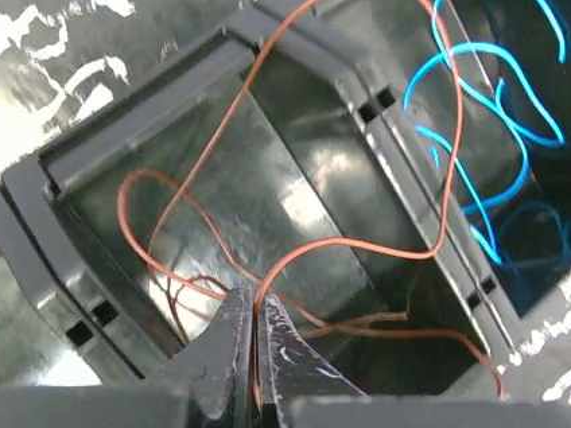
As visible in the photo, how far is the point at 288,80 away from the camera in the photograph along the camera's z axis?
0.682ft

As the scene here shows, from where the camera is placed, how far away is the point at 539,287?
0.768 ft

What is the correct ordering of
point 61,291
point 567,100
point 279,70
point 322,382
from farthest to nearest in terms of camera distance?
1. point 567,100
2. point 279,70
3. point 61,291
4. point 322,382

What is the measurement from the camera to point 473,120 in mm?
298

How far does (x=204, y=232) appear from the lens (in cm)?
24.9

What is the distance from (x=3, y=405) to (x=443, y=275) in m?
0.19

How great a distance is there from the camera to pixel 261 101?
0.25 meters

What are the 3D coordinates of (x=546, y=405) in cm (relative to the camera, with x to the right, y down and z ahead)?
(1.8, 1.3, 3.6)

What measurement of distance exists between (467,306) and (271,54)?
12.6 cm

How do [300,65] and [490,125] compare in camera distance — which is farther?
[490,125]

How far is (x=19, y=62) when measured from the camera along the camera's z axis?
0.709ft

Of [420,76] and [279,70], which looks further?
[420,76]

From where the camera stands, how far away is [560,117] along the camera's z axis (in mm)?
274

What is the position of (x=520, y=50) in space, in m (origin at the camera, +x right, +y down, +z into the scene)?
(0.117, -0.081, 0.268)

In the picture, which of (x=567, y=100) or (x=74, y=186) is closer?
(x=74, y=186)

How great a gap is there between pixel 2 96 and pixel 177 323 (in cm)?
12.5

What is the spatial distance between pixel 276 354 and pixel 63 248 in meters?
0.10

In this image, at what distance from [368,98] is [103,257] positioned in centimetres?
12.2

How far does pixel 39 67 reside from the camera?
0.719 ft

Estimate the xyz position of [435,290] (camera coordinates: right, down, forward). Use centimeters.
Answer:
(6.3, 3.2, 22.3)

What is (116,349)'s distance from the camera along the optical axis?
0.16m

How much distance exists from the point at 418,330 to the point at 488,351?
4.1 cm

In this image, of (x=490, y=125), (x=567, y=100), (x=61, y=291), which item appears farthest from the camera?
(x=490, y=125)
